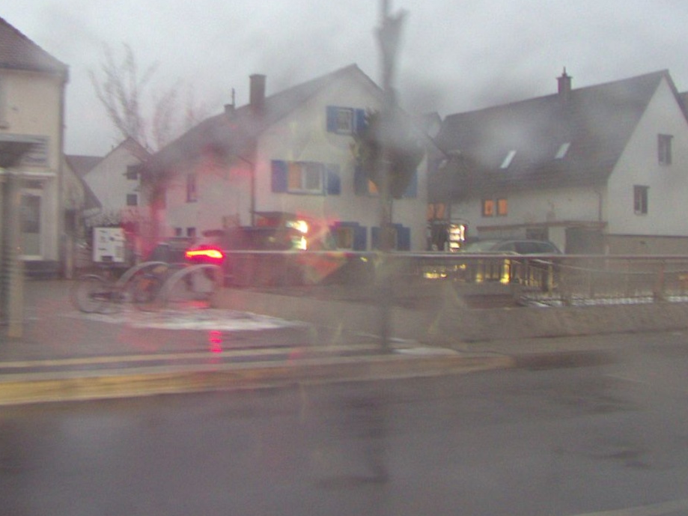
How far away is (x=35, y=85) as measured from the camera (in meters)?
21.4

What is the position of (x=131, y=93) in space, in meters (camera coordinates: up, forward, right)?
(3.34, 14.99, -4.49)

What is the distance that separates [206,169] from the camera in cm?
3037

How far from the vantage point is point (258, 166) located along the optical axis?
2719 centimetres

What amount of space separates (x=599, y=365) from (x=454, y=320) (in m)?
1.68

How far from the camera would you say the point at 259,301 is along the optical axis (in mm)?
12358

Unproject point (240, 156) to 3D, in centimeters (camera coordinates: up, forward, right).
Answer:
(372, 2796, -399)

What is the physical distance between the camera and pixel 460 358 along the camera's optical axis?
8480mm

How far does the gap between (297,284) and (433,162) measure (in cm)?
1955

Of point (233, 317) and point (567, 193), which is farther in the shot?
point (567, 193)

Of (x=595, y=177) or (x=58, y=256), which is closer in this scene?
(x=58, y=256)

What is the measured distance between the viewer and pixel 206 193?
30.4 metres

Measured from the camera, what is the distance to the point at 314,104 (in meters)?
28.5

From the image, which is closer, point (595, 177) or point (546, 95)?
point (595, 177)

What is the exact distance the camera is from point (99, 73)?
15.9m

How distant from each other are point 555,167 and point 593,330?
29.7 metres

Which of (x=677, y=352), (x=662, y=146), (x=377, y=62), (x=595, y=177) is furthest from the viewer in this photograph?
(x=662, y=146)

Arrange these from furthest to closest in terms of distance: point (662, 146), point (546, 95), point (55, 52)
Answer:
point (546, 95) → point (662, 146) → point (55, 52)

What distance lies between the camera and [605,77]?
135 feet

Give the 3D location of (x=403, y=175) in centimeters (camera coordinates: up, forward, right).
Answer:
(294, 2803, 205)

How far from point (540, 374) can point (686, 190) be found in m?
33.4

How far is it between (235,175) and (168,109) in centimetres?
1386

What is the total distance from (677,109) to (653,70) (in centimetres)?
237
